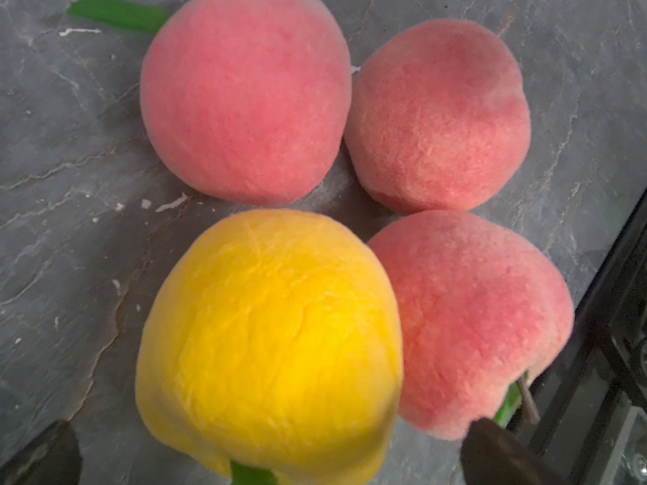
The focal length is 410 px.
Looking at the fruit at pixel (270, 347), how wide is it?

64 millimeters.

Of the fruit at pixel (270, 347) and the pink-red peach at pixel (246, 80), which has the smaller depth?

The fruit.

